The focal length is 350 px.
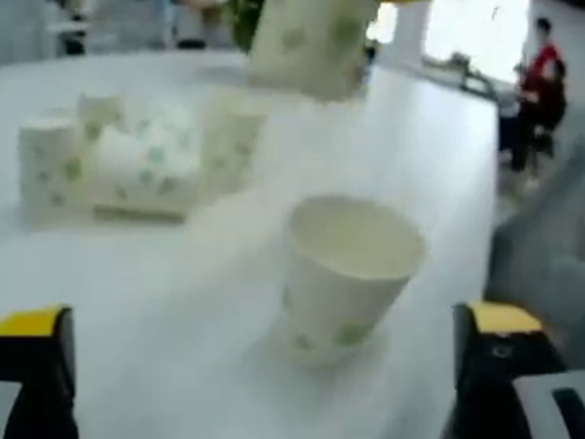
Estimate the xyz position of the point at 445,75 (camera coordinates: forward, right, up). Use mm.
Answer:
(3091, 1610, 1382)

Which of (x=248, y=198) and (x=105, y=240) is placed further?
(x=248, y=198)

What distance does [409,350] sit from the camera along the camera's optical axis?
0.212 metres

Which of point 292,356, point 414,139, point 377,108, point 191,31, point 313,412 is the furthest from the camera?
point 191,31

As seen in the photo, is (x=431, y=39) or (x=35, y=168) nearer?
(x=35, y=168)

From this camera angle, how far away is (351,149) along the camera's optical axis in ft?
1.705

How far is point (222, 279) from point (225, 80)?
701mm

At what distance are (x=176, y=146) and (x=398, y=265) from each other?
0.659 feet

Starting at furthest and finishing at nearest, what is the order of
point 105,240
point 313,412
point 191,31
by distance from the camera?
point 191,31
point 105,240
point 313,412

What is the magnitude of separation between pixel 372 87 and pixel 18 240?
1.149m

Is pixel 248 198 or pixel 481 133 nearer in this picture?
pixel 248 198

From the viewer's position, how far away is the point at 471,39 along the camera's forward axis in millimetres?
3901

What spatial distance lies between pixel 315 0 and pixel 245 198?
224mm

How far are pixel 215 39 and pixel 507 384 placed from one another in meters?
1.618

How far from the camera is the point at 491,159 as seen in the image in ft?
2.122

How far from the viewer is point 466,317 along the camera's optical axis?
0.337 feet

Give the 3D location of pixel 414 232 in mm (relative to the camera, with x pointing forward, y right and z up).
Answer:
(169, 62, -8)

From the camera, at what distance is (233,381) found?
6.83 inches

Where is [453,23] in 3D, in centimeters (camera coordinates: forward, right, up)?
(397.4, 239.2, 261.8)

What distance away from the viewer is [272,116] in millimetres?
598

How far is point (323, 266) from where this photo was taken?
147mm

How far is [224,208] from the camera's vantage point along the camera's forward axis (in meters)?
0.317

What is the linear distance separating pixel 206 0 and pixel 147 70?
720 millimetres
